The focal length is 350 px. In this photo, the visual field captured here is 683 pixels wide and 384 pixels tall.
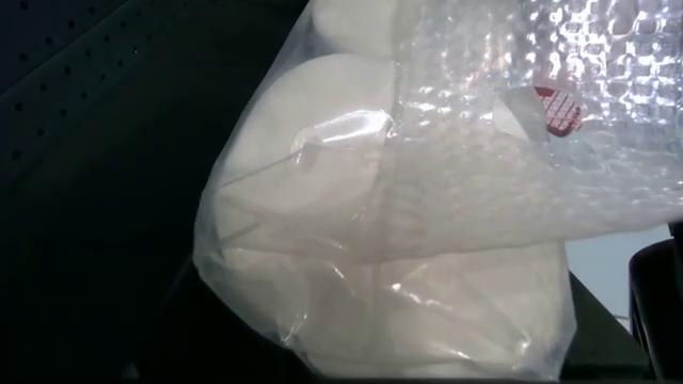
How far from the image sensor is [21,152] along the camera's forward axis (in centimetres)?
25.4

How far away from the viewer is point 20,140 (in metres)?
0.254

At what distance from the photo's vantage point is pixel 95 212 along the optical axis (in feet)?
0.796

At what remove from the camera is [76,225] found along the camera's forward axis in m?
0.236

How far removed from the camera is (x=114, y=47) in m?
0.302

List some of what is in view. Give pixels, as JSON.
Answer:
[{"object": "pack", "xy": [395, 278]}]
